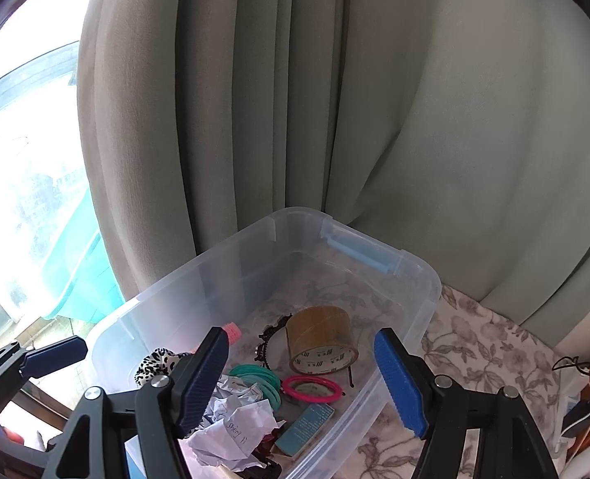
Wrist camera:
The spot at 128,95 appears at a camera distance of 13.4 cm.
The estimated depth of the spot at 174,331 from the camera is 22.3 cm.
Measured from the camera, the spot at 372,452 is 19.5 cm away.
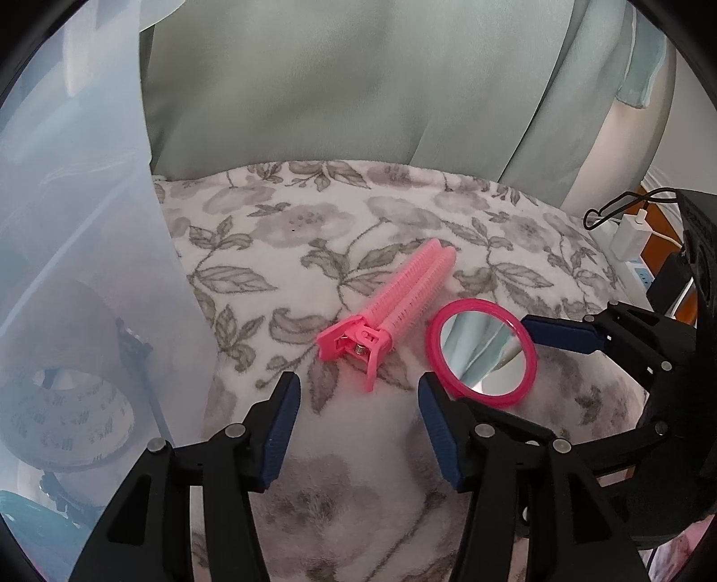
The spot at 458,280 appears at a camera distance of 17.9 cm.
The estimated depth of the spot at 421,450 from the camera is 11.2 cm.
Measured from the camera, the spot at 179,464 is 6.2 cm away.
